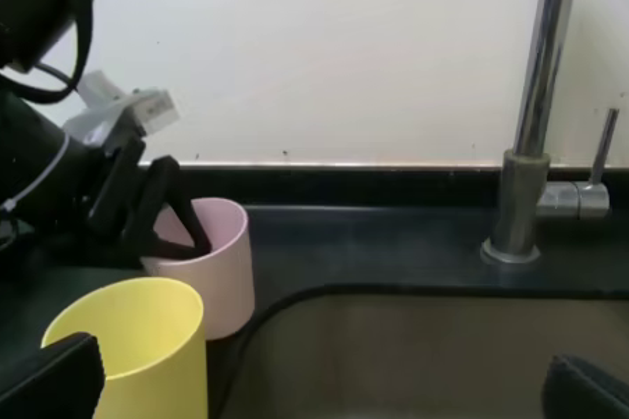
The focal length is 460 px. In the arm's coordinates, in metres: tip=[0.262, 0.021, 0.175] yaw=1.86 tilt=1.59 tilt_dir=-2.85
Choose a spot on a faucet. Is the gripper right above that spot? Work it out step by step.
Faucet: at (533, 120)
Where the gripper would land: below the picture
Offset right in the picture: about 0.161 m
Offset up in the picture: about 0.282 m
Picture right, in the arm's axes = (cos(yaw), sin(yaw)) = (cos(1.86), sin(1.86)) = (-0.285, 0.958)
Picture up, in the arm's axes = (-sin(yaw), cos(yaw)) = (-0.958, -0.285)
Move = offset right * picture right + offset up * picture up = 0.161 * (-0.285, 0.958) + 0.282 * (-0.958, -0.285) = (-0.316, 0.074) m
Goal = tip + move = (0.262, 0.021) + (-0.316, 0.074) = (-0.054, 0.095) m
Distance to move = sqrt((-0.316)^2 + 0.074^2) = 0.325 m
Lined up (within 0.02 m)? 0.325 >= 0.02, so no
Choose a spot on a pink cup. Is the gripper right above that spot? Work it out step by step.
Pink cup: at (215, 266)
Where the gripper would land: below the picture
Offset right in the picture: about -0.079 m
Offset up in the picture: about 0.172 m
Picture right, in the arm's axes = (cos(yaw), sin(yaw)) = (cos(1.86), sin(1.86)) = (-0.285, 0.958)
Picture up, in the arm's axes = (-sin(yaw), cos(yaw)) = (-0.958, -0.285)
Move = offset right * picture right + offset up * picture up = -0.079 * (-0.285, 0.958) + 0.172 * (-0.958, -0.285) = (-0.142, -0.125) m
Goal = tip + move = (0.262, 0.021) + (-0.142, -0.125) = (0.120, -0.104) m
Distance to move = sqrt((-0.142)^2 + (-0.125)^2) = 0.189 m
Lined up (within 0.02 m)? 0.189 >= 0.02, so no
